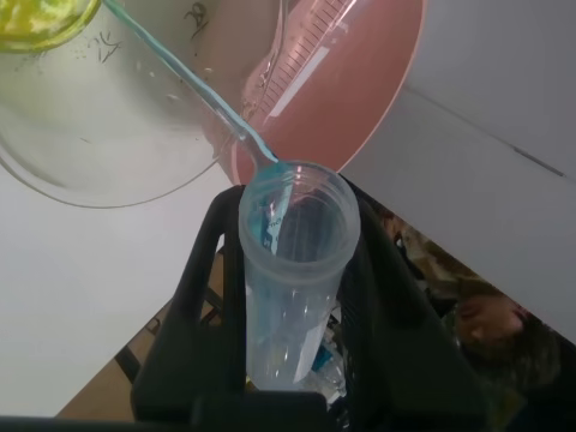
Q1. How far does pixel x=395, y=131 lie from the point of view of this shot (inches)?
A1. About 20.3 inches.

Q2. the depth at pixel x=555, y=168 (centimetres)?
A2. Estimated at 35.9 centimetres.

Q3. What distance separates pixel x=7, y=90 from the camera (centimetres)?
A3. The camera is 15.7 centimetres from pixel x=7, y=90.

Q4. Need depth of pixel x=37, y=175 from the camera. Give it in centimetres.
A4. Around 19.2 centimetres.

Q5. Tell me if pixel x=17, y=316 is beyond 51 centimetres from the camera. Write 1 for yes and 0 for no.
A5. 0

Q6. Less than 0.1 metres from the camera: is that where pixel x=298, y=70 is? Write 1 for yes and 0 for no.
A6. 0

